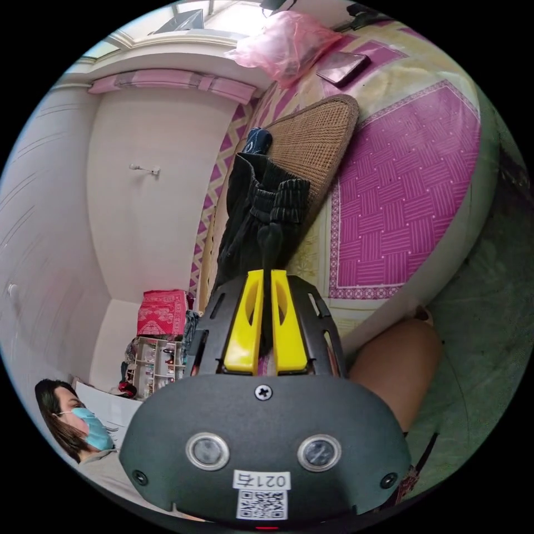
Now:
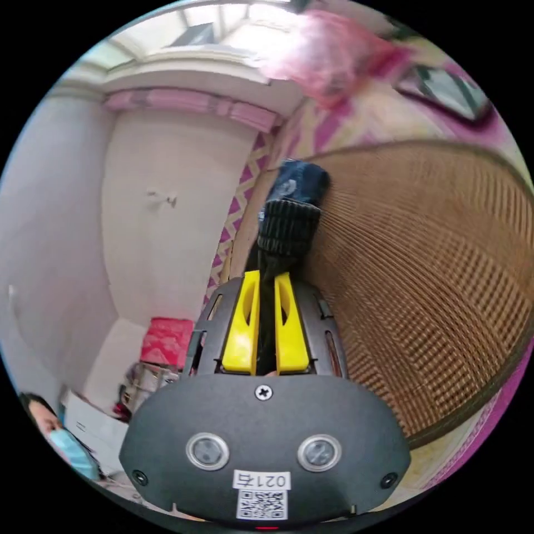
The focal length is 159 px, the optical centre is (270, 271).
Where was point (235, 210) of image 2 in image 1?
[216, 177]
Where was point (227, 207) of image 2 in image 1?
[208, 174]
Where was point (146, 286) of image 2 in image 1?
[136, 260]
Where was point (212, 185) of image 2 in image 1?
[194, 155]
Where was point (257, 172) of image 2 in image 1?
[236, 140]
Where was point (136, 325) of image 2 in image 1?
[129, 303]
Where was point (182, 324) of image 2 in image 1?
[173, 294]
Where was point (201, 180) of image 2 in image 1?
[182, 151]
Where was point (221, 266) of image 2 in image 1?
[205, 233]
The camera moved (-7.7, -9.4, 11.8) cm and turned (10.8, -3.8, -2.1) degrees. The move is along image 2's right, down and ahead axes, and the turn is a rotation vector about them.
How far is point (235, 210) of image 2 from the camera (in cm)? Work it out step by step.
Same point in image 1: (216, 177)
Lens distortion: too large to triangulate
Depth by eye ≈ 187.0 cm
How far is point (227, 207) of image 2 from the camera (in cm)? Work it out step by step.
Same point in image 1: (208, 174)
Lens distortion: too large to triangulate
Depth by eye ≈ 184.9 cm
